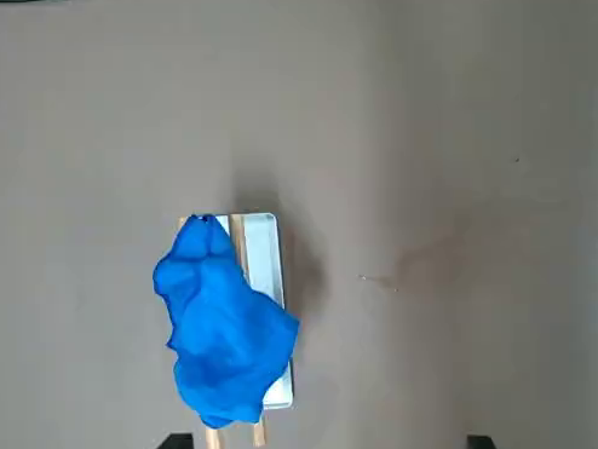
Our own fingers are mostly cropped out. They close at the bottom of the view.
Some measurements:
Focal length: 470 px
(1) Side of the blue rag with respect to the end effector: left or right?
Solution: left
